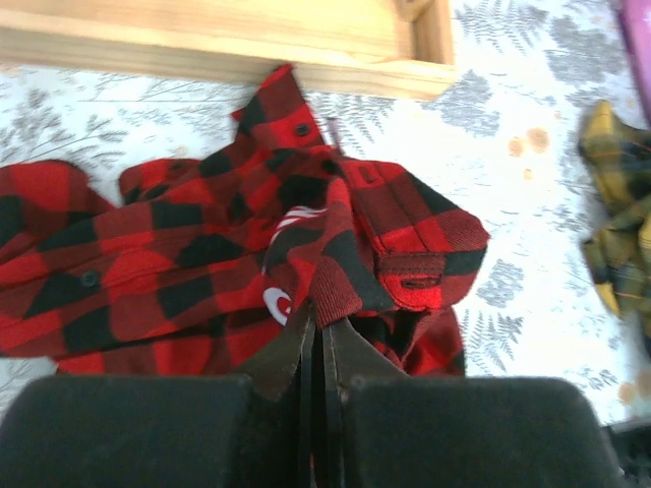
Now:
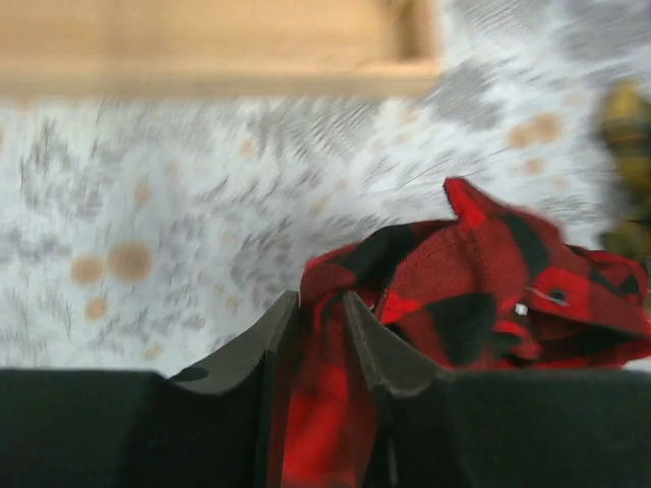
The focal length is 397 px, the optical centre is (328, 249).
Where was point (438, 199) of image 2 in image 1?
hidden
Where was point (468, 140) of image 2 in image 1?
[470, 146]
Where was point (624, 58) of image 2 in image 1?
[599, 83]
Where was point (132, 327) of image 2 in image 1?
hidden
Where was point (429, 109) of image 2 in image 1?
[436, 114]
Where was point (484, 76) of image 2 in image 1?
[484, 87]
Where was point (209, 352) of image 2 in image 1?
hidden
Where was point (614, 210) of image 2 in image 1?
[594, 221]
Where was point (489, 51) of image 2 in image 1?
[488, 64]
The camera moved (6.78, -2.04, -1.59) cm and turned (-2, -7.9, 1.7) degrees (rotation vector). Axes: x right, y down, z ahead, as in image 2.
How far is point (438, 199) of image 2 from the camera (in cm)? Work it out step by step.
Match in image 1: hidden, so can't triangulate
Depth ≈ 44.7 cm
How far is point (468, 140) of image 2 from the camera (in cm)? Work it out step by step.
Match in image 1: (470, 146)
Lens distortion: small
Corrected for the turn = (470, 146) rotated by (2, 7.9, -1.7) degrees = (534, 119)
Disparity in x = 534 - 468 = 66 px
Pixels from centre = 534 - 328 = 206 px
Depth = (focal length * move right - pixels from centre * move ahead) / disparity = (397 * 6.78 - 206 * (-1.59)) / 66 = (2691.66 - (-327.54)) / 66 = 3019.2 / 66 = 45.7 cm
